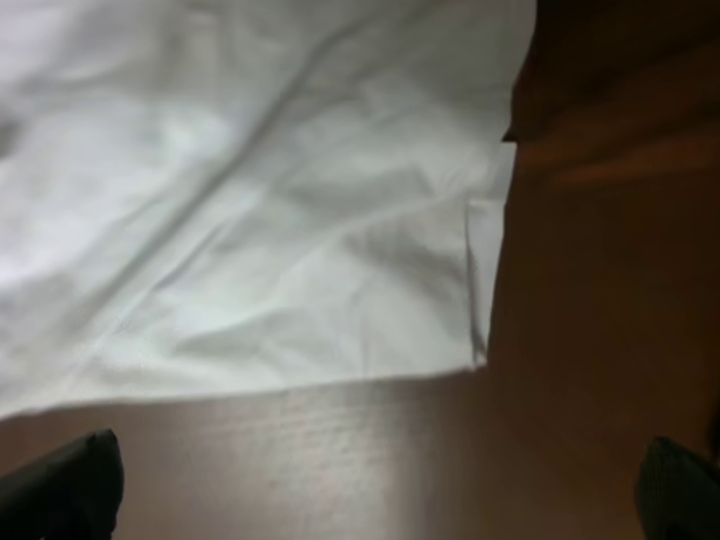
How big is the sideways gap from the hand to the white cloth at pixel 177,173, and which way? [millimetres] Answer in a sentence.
The side offset from the fingertips to the white cloth at pixel 177,173 works out to 67 millimetres to the left.
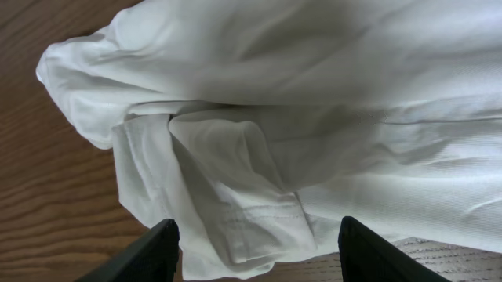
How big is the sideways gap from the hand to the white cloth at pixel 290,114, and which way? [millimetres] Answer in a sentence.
The side offset from the fingertips to the white cloth at pixel 290,114 works out to 20 millimetres to the right.
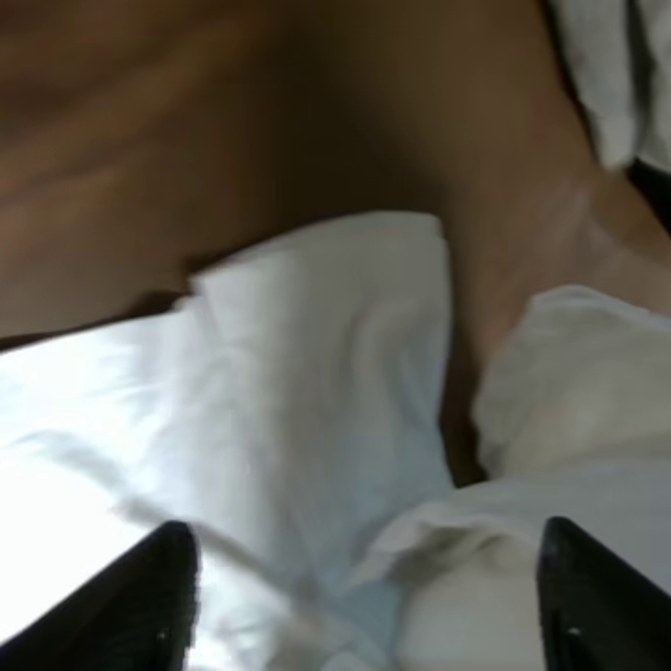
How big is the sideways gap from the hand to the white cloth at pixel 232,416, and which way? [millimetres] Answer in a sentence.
The side offset from the fingertips to the white cloth at pixel 232,416 works out to 47 millimetres to the left.
